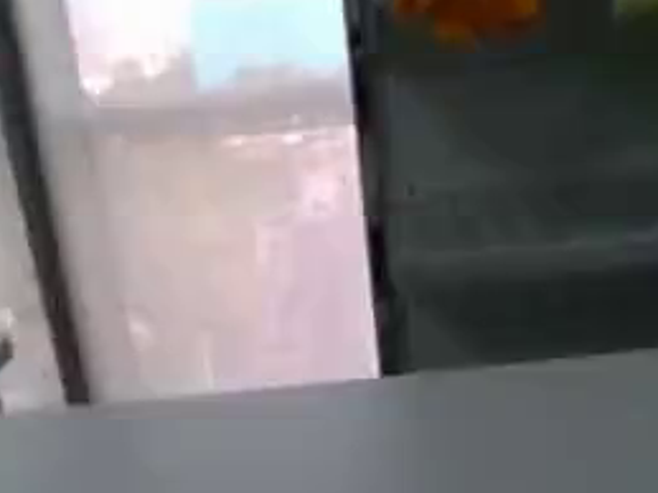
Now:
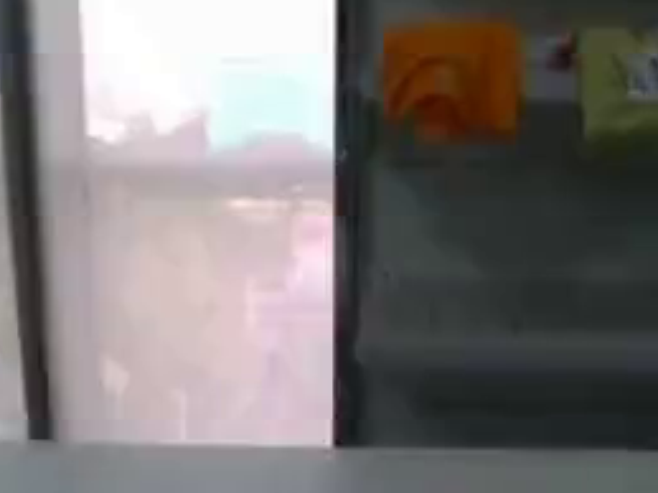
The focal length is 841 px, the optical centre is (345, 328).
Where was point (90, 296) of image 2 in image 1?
[108, 250]
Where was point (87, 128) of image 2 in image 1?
[81, 81]
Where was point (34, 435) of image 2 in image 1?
[70, 398]
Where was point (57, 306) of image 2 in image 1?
[76, 264]
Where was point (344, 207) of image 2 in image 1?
[365, 124]
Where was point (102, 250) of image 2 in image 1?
[114, 201]
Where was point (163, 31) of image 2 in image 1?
out of view
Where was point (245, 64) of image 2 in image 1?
out of view
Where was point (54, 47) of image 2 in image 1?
out of view
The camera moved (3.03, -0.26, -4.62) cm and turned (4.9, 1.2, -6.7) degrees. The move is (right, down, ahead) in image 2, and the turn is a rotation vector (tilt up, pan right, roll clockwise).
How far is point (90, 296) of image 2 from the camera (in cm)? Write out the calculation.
In image 1: (108, 250)
Lens distortion: small
Without the rotation = (108, 250) rotated by (-4.9, -1.2, 6.7) degrees = (97, 294)
Parallax in x = 97 − 90 = 7 px, too small to triangulate
Depth ≈ 182.0 cm
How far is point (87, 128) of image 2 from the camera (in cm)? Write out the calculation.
In image 1: (81, 81)
Lens distortion: small
Without the rotation = (81, 81) rotated by (-4.9, -1.2, 6.7) degrees = (94, 127)
Parallax in x = 94 − 87 = 7 px, too small to triangulate
Depth ≈ 173.9 cm
